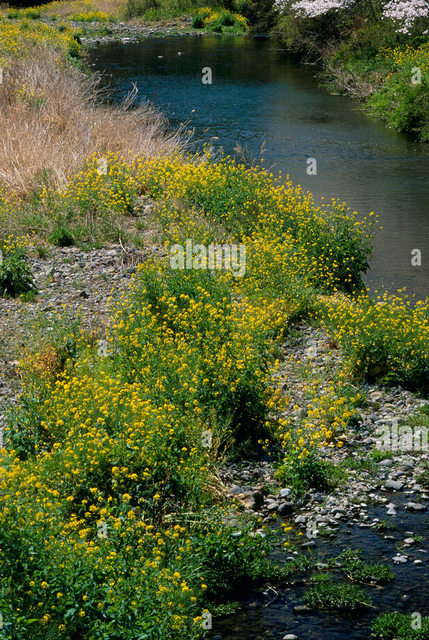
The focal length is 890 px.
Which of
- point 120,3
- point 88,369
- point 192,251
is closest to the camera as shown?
point 88,369

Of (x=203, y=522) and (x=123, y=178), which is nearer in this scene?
(x=203, y=522)

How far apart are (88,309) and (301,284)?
3247 mm

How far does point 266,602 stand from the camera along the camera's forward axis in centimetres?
742

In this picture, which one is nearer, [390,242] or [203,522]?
[203,522]

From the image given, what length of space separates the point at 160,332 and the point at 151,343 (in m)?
0.46

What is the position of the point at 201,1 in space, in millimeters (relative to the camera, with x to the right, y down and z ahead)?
(-792, -20112, 55422)

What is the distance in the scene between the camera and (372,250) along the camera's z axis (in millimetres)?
14982

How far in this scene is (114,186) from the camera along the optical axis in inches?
626

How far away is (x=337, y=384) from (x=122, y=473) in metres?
3.68

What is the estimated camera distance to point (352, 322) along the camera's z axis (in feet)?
38.6

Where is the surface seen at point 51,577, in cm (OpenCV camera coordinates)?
(-114, 180, 627)

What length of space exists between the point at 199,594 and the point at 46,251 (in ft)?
26.5

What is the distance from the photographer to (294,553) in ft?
26.2

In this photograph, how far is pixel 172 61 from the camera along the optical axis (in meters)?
38.5

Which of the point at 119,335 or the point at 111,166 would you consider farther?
the point at 111,166

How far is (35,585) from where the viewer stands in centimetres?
616

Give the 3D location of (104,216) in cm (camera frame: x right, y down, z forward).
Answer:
(-190, -178, 1526)

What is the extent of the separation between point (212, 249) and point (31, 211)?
12.1 ft

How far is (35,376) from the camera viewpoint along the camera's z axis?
394 inches

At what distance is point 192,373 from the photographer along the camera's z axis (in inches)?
388

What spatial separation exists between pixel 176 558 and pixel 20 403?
3099 mm

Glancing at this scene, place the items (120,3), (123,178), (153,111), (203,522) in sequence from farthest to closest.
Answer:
(120,3) > (153,111) > (123,178) > (203,522)
